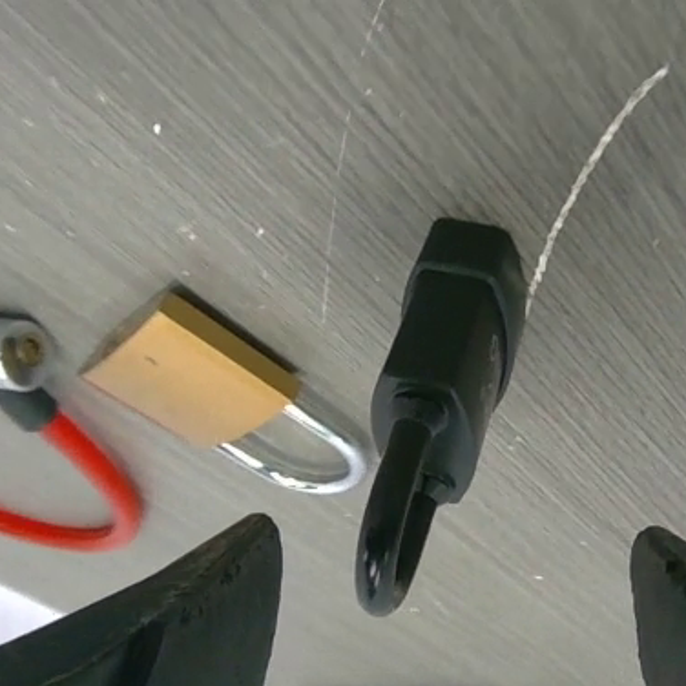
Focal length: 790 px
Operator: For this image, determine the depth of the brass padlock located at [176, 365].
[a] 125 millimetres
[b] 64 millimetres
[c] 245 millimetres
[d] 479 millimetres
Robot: [c] 245 millimetres
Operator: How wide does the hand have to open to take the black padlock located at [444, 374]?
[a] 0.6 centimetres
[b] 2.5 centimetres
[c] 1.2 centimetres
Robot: [b] 2.5 centimetres
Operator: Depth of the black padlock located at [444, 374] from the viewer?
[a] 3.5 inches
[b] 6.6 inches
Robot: [b] 6.6 inches
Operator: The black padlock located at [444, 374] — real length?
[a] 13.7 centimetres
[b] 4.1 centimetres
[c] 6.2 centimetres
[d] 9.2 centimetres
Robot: [d] 9.2 centimetres
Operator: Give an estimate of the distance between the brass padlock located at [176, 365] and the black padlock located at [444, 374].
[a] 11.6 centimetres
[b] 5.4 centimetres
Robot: [a] 11.6 centimetres
